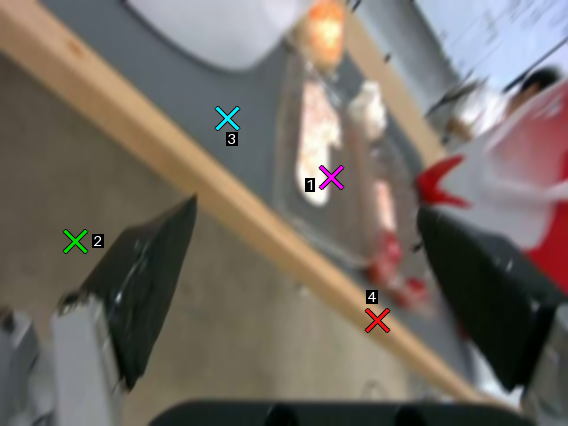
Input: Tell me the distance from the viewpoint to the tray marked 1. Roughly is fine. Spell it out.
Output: Two hundred ninety-four millimetres
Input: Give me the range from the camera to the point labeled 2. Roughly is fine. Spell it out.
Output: Seven hundred ninety-five millimetres
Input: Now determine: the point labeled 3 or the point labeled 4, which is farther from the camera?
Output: The point labeled 4
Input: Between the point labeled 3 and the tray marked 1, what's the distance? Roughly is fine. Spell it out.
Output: One hundred twenty millimetres
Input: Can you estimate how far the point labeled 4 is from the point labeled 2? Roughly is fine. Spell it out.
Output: Eight hundred forty-nine millimetres
